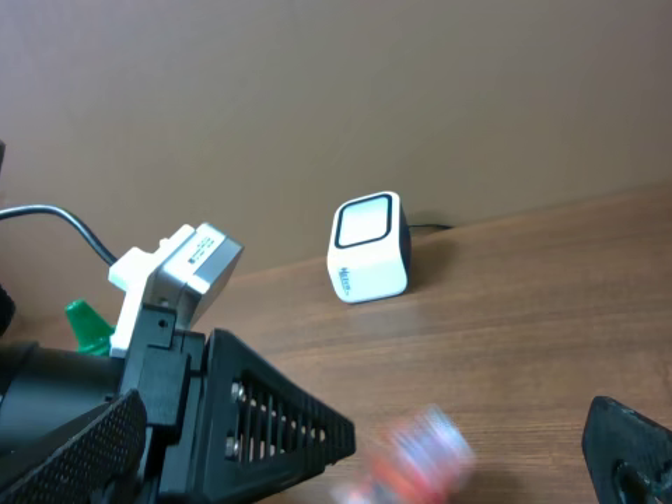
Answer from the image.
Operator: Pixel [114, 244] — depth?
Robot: Pixel [114, 244] sits about 32.7 inches away.
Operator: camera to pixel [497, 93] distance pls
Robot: Somewhere near 20.7 inches.
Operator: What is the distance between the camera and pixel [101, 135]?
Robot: The camera is 28.4 inches from pixel [101, 135].
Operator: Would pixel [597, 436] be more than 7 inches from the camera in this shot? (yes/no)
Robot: No.
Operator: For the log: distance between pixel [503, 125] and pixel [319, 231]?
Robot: 11.8 inches or so.
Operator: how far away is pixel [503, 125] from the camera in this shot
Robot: 21.3 inches.
